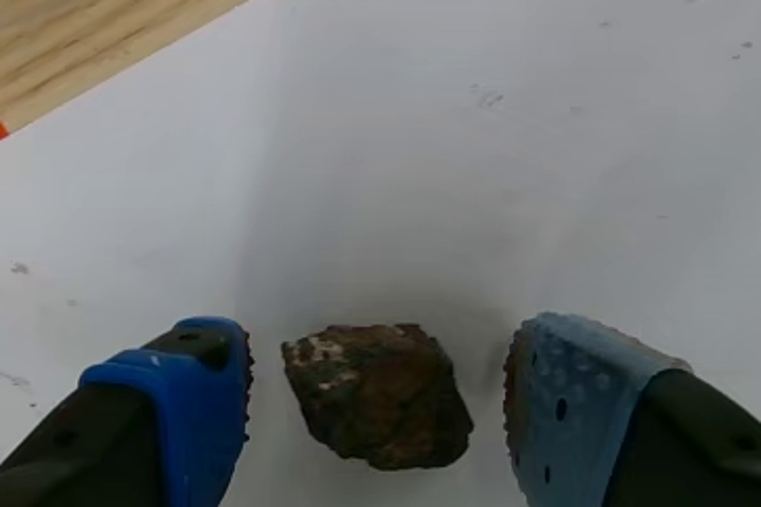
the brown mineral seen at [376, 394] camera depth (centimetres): 11
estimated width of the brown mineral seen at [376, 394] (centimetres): 2
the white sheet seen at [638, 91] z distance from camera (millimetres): 105
